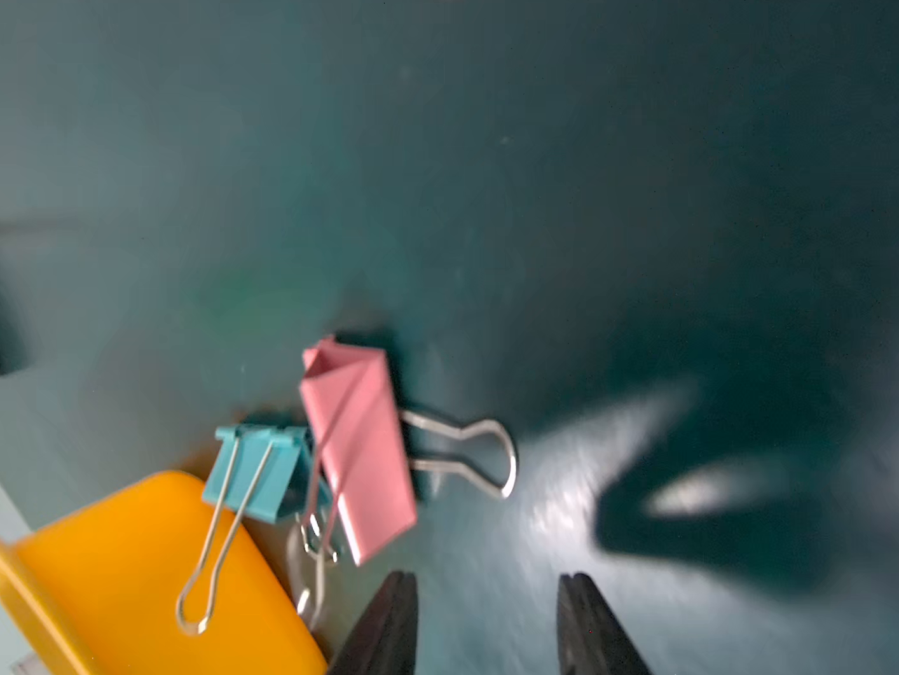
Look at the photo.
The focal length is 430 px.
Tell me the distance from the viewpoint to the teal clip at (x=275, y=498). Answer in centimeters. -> 13.9
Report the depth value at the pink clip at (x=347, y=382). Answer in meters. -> 0.107
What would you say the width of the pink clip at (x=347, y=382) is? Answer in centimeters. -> 2.1
